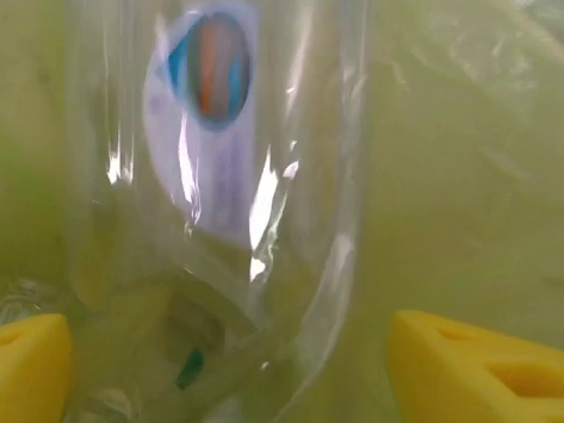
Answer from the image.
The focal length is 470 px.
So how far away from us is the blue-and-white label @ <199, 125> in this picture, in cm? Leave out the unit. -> 11.9
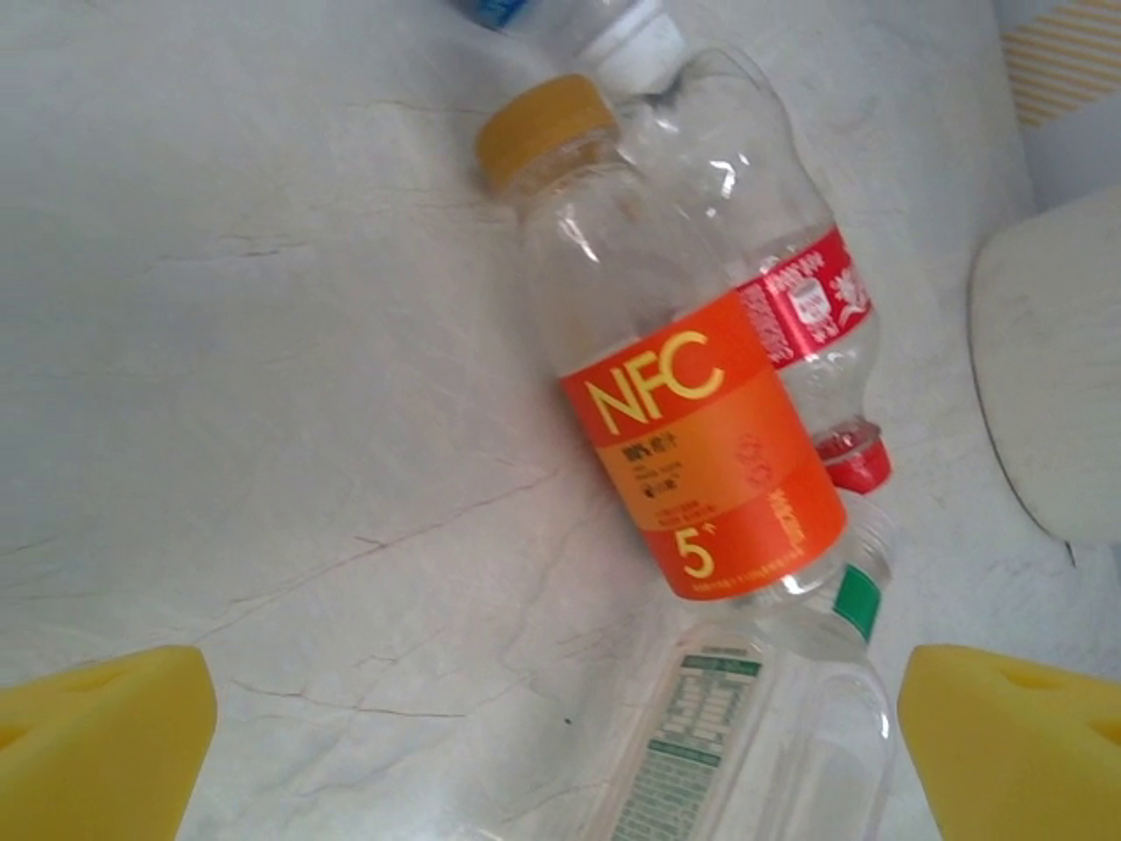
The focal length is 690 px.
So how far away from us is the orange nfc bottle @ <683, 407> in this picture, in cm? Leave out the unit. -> 17.6
